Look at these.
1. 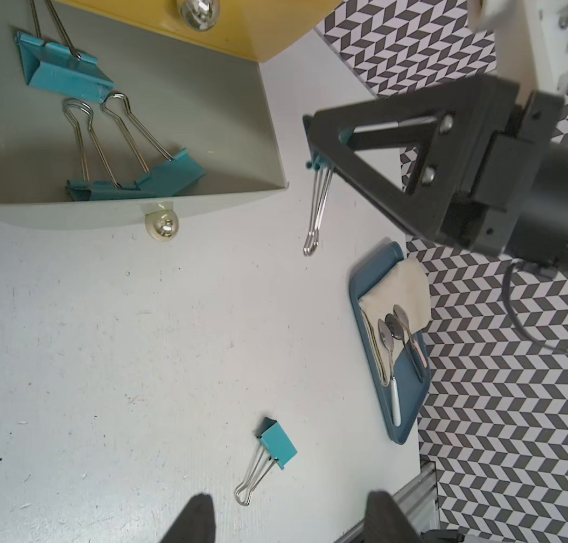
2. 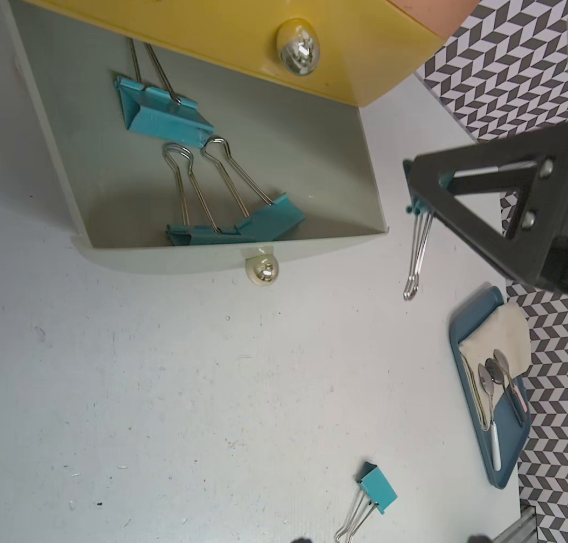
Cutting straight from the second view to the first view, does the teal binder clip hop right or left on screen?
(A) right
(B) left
(B)
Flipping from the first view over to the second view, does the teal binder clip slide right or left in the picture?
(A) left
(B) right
(B)
